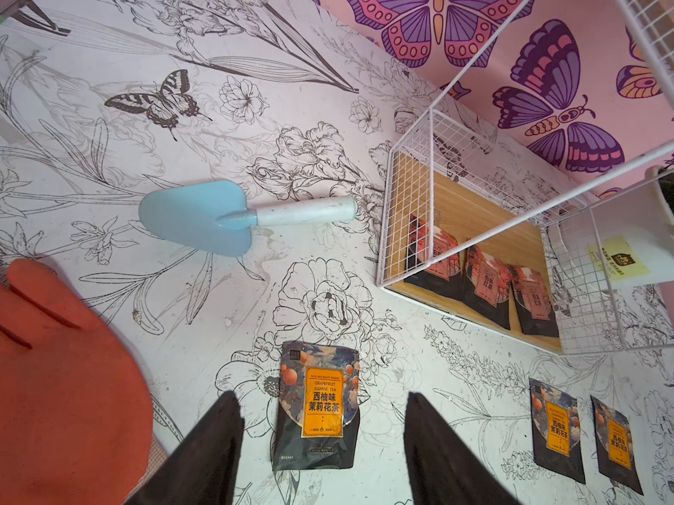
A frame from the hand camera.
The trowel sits 20.3 cm from the gripper's fingertips.
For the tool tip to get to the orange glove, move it 16.5 cm left, 7.6 cm down and 5.0 cm forward.
